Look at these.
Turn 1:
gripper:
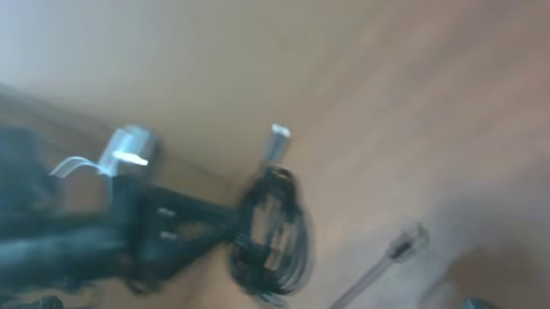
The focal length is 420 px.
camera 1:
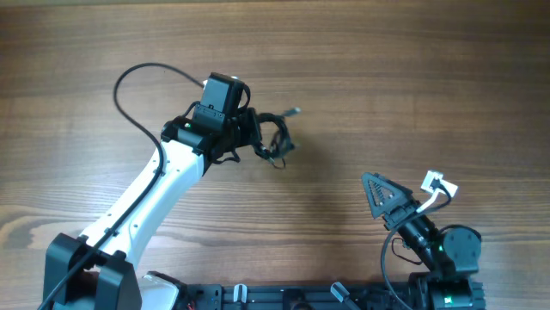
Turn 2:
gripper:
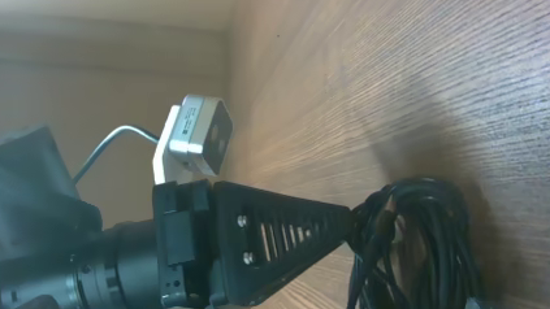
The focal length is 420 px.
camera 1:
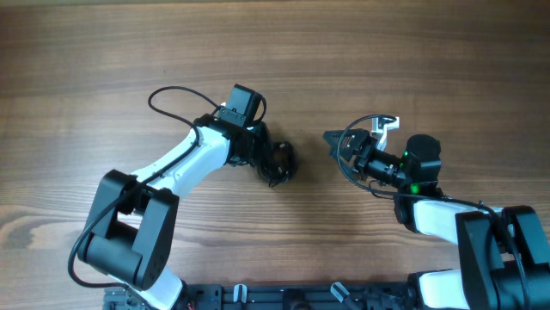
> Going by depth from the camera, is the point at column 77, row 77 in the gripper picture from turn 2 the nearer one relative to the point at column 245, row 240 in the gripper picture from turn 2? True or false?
False
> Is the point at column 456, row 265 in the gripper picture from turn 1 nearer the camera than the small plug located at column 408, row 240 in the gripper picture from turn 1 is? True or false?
True
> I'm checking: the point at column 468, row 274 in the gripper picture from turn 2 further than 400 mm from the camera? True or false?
False
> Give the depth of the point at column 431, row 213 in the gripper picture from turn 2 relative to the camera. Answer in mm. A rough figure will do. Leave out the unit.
199
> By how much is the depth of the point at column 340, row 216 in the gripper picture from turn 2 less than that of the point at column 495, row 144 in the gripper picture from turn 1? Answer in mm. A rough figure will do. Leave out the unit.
64
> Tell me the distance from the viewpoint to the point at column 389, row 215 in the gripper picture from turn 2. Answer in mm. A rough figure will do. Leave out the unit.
220
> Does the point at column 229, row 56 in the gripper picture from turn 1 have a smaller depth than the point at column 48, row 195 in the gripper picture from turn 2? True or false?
False
